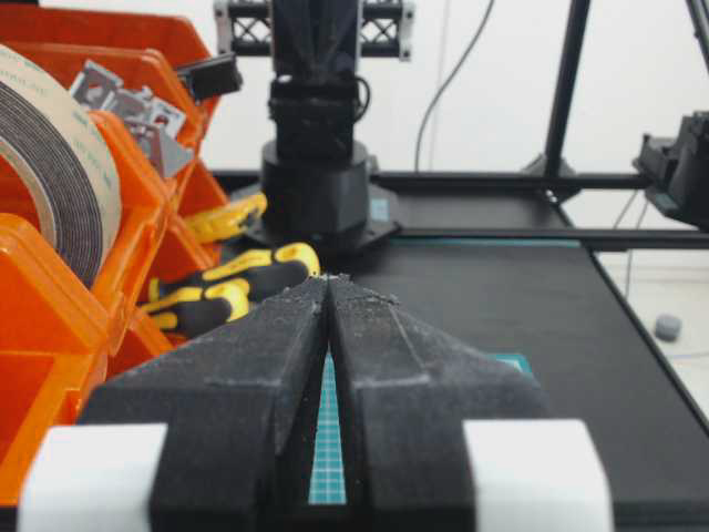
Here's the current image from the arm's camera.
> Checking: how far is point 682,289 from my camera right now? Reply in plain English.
In this image, the depth of point 682,289 is roughly 3.036 m.
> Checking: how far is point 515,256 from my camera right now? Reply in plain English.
In this image, the depth of point 515,256 is roughly 0.874 m.
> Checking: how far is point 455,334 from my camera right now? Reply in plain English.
In this image, the depth of point 455,334 is roughly 0.723 m.
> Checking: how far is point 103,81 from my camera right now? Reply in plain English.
In this image, the depth of point 103,81 is roughly 0.350 m.
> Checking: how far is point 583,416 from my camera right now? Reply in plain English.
In this image, the depth of point 583,416 is roughly 0.625 m.
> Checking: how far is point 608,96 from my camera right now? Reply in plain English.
In this image, the depth of point 608,96 is roughly 2.397 m.
